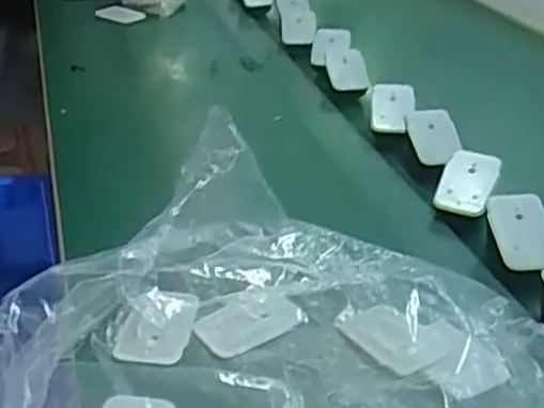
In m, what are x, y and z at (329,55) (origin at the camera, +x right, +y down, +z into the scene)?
(0.063, -0.163, 0.805)

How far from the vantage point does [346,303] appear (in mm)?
491

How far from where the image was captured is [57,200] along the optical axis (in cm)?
94.0

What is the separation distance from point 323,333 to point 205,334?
7.6cm

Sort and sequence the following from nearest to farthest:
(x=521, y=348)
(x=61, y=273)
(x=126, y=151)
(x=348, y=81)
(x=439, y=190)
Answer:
1. (x=521, y=348)
2. (x=61, y=273)
3. (x=439, y=190)
4. (x=348, y=81)
5. (x=126, y=151)

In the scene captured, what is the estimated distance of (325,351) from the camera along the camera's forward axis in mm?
443

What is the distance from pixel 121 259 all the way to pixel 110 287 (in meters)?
0.020

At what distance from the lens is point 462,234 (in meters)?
0.574

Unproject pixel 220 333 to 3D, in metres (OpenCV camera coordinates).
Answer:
(-0.033, 0.083, 0.472)

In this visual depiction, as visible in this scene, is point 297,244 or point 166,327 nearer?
point 166,327

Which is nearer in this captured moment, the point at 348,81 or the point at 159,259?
the point at 159,259

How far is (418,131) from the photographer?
2.154 ft

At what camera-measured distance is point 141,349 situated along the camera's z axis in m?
0.467

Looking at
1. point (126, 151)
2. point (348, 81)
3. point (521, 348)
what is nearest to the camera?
point (521, 348)

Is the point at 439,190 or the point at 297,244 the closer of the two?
the point at 297,244

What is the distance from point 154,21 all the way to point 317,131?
269 mm

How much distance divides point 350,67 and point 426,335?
1.380ft

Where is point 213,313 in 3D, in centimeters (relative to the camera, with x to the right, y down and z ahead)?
(-3.8, 7.0, 47.3)

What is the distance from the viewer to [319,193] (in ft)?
2.910

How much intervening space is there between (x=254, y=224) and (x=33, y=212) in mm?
391

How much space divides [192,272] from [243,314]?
4.2 cm

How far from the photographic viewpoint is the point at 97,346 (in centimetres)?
46.6

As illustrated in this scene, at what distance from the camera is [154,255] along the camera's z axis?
468mm
